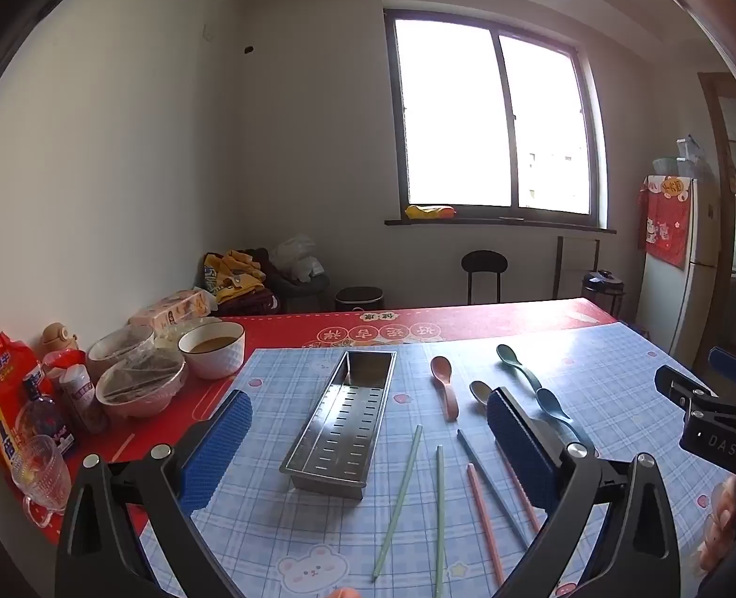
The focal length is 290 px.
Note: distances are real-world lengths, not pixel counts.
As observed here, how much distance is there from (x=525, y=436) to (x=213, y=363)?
0.527 m

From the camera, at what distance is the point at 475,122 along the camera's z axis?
4.505ft

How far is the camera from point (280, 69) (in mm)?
1162

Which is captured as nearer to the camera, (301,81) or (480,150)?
(301,81)

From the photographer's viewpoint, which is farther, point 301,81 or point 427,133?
point 427,133

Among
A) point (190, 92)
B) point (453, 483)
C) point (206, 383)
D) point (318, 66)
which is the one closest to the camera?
point (453, 483)

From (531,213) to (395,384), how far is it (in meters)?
1.546

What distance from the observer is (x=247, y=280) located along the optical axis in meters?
1.010

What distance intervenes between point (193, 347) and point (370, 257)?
1062 mm

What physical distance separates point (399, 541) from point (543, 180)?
1925mm

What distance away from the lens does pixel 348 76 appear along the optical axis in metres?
1.199

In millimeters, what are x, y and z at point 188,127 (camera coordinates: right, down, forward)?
(-721, -697, 851)

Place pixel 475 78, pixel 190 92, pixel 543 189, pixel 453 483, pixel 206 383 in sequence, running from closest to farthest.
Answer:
pixel 453 483, pixel 206 383, pixel 190 92, pixel 475 78, pixel 543 189

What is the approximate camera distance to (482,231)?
4.704 feet

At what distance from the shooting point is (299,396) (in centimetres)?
45.7

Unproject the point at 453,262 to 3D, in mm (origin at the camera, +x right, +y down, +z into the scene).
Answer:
(450, -197, 1481)

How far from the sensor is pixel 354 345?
620 mm

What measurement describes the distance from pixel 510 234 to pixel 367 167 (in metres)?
0.847

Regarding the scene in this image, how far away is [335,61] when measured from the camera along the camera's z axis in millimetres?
1163

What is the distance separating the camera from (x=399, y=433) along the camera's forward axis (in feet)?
1.193

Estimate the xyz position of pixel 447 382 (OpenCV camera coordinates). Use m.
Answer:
(0.129, 0.135, 0.447)

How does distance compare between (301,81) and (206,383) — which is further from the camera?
(301,81)

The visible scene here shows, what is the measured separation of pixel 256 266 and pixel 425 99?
128.4 cm
